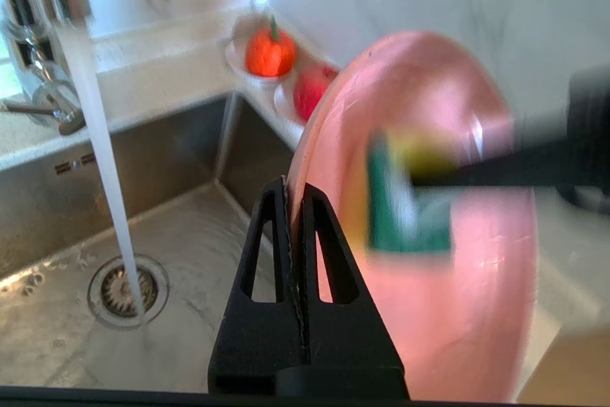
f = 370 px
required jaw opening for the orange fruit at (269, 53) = 7.6cm.
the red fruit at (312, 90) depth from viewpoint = 50.3cm.
